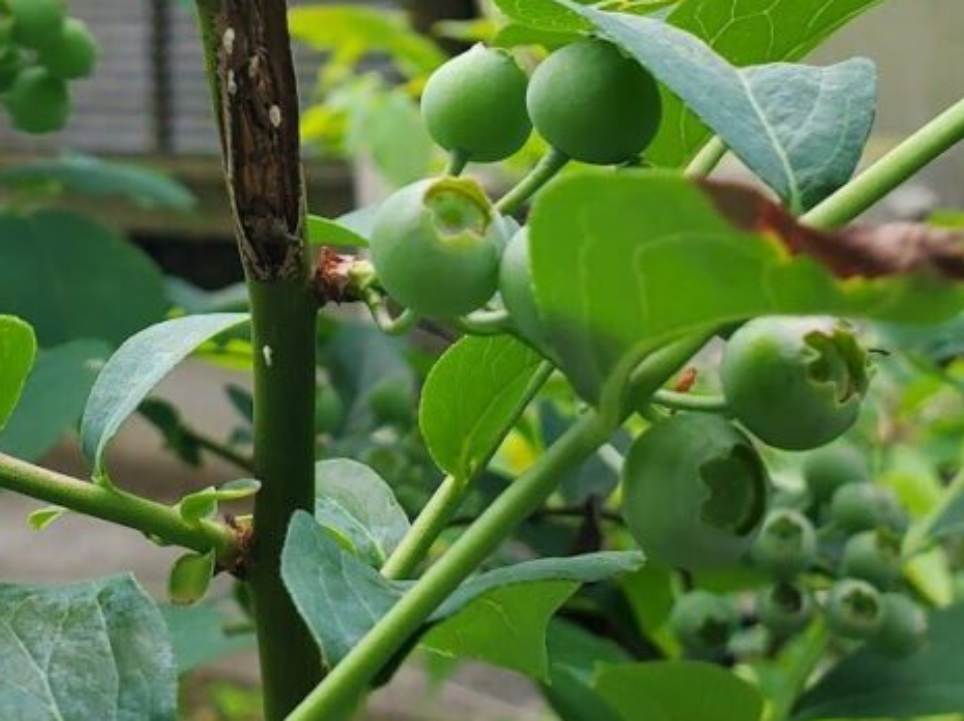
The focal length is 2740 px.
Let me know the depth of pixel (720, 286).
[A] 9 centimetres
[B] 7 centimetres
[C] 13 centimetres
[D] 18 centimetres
[D]

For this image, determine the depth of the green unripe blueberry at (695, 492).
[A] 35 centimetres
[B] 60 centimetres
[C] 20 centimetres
[C]

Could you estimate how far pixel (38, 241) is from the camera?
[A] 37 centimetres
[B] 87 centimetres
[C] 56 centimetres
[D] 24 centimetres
[A]

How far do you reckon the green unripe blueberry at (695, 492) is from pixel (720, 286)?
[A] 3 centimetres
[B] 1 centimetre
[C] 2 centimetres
[A]

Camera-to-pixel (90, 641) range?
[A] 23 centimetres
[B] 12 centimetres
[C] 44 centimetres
[A]

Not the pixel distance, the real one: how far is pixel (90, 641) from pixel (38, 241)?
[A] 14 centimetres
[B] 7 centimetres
[A]

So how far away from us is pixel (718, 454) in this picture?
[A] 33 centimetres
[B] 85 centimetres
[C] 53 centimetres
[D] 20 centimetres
[D]

